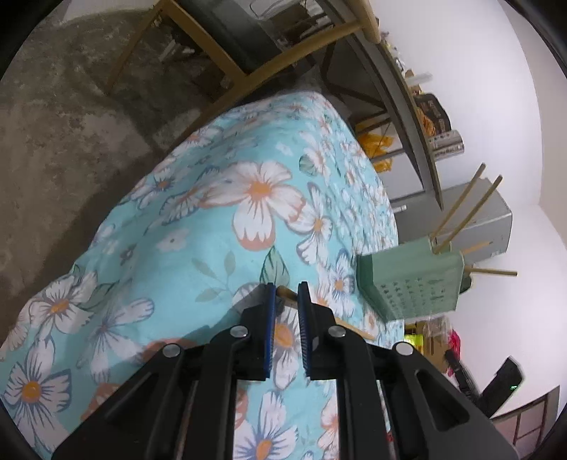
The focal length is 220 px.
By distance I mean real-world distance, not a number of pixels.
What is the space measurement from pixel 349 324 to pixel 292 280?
0.363 ft

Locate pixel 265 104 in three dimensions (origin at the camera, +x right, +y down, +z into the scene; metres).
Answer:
(-0.027, -0.201, 0.281)

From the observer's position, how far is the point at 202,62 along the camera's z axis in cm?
79.4

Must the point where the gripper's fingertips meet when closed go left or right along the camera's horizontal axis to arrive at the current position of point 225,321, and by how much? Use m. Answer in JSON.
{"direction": "left", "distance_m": 0.026}

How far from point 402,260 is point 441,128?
0.84 m

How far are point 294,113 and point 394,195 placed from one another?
7.241 feet

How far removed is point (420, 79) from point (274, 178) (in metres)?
1.25

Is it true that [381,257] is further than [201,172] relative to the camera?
Yes

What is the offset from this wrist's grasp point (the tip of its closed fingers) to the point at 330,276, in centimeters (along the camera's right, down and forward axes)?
(4.1, -0.2, 5.6)

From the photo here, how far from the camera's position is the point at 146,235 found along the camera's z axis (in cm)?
11.5

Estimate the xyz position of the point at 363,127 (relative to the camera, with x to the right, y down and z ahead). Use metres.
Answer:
(0.562, -0.788, 1.323)

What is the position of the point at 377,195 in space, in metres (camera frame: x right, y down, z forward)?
(0.222, -0.102, 0.477)

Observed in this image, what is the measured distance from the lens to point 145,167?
536mm

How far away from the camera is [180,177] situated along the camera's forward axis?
0.588 ft

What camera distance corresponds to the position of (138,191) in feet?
0.59

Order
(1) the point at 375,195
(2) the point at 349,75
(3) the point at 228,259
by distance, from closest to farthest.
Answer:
(3) the point at 228,259
(1) the point at 375,195
(2) the point at 349,75

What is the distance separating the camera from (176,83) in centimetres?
65.3

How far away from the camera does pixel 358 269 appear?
10.64 inches

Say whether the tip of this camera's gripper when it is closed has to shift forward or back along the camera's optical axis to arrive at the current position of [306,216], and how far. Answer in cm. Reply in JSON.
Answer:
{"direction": "forward", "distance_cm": 3.2}

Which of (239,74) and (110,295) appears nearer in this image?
(110,295)

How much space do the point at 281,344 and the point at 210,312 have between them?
0.05 meters

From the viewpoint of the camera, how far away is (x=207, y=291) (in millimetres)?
92

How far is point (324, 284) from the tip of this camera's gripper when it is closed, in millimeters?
52

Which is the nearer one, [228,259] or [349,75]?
[228,259]

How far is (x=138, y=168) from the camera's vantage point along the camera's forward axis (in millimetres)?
515

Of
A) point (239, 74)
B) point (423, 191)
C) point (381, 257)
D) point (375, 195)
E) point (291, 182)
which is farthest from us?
point (423, 191)

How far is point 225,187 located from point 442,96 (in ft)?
7.16
